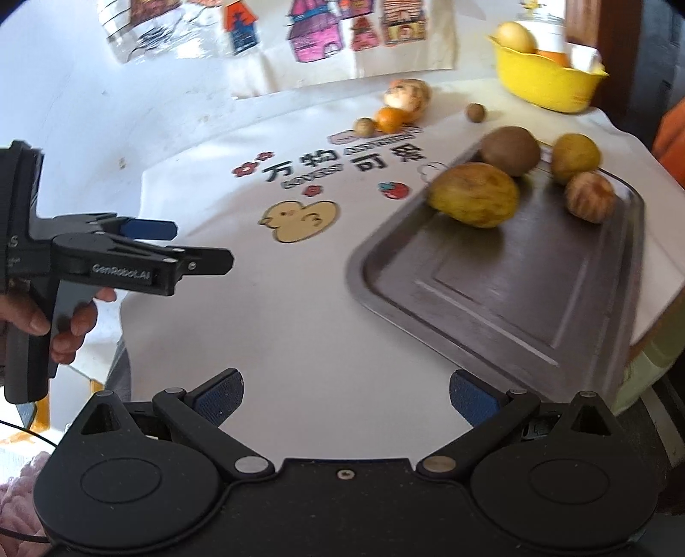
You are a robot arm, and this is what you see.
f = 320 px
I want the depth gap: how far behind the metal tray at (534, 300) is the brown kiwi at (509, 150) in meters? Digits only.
0.054
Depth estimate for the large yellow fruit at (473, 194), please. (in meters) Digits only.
0.214
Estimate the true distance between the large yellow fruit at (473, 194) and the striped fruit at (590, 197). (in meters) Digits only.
0.120
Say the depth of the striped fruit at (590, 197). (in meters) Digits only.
0.209
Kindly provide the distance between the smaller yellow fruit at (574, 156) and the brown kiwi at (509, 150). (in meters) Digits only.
0.072
